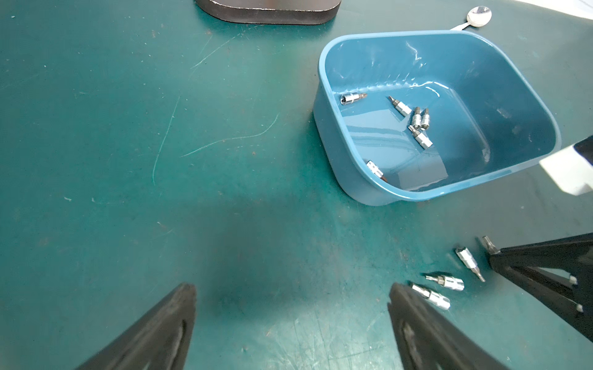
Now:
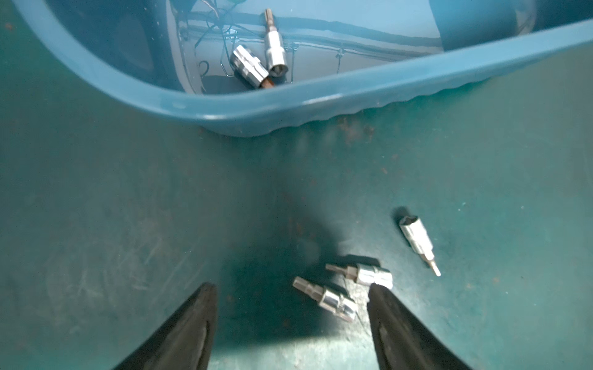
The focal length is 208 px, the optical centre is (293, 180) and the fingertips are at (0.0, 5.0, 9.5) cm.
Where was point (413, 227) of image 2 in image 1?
[464, 253]
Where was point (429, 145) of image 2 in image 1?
[458, 210]
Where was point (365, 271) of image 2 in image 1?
[448, 279]
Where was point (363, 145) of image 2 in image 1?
[426, 209]
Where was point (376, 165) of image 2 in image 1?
[435, 220]
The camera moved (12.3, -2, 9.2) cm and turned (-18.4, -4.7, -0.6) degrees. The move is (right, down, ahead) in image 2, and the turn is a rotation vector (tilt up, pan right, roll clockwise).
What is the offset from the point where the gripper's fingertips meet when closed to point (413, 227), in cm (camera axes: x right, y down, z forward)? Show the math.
Match in image 1: (464, 253)
Lens distortion: small
Without the rotation = (464, 253) rotated by (18.4, 4.7, 0.6) degrees = (482, 188)
Shift in x = 482 − 413 = 69 px
Pixels from centre = 482 − 293 = 189 px
Depth = (focal length × move right − pixels from centre × move ahead) ÷ shift = (208 × 12.3 − 189 × 9.2) ÷ 69 = (2558.4 − 1738.8) ÷ 69 = 819.6 ÷ 69 = 11.9 cm
Right of the camera ≈ 6.9 cm
Down from the camera ≈ 2.5 cm
From the fingertips = (right, down, depth) − fingertips = (6.9, 2.5, 11.9) − (0.0, 5.0, 9.5) = (6.9, -2.5, 2.4) cm
Between the fingers? no
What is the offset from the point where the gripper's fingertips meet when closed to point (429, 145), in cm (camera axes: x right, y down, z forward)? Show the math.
Match in image 1: (458, 210)
Lens distortion: small
Without the rotation = (458, 210) rotated by (18.4, 4.7, 0.6) degrees = (489, 144)
Shift in x = 489 − 429 = 60 px
Pixels from centre = 489 − 293 = 196 px
Depth = (focal length × move right − pixels from centre × move ahead) ÷ shift = (208 × 12.3 − 196 × 9.2) ÷ 60 = (2558.4 − 1803.2) ÷ 60 = 755.2 ÷ 60 = 12.6 cm
Right of the camera ≈ 8.3 cm
Down from the camera ≈ -2.0 cm
From the fingertips = (right, down, depth) − fingertips = (8.3, -2.0, 12.6) − (0.0, 5.0, 9.5) = (8.3, -7.0, 3.1) cm
Between the fingers? no
